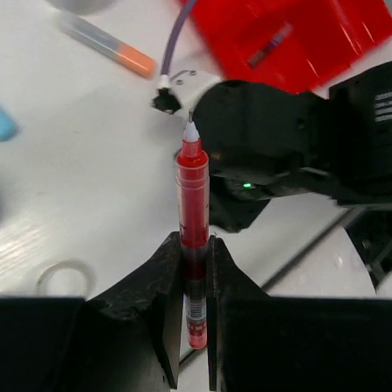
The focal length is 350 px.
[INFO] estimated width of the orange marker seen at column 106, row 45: 0.025 m.
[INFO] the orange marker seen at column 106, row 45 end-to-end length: 0.122 m.
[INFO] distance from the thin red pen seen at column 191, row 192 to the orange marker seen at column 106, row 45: 0.362 m.
